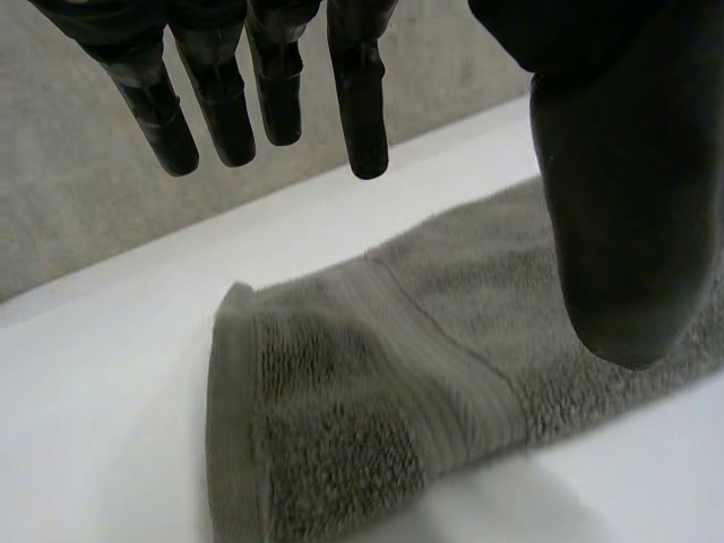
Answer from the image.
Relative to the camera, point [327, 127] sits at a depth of 66.8 centimeters.
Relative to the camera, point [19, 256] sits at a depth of 60.0 centimeters.
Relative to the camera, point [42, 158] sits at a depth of 57.9 centimeters.
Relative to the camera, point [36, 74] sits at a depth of 54.6 centimeters.
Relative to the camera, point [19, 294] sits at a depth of 61.2 centimeters.
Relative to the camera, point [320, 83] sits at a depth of 65.3 centimeters.
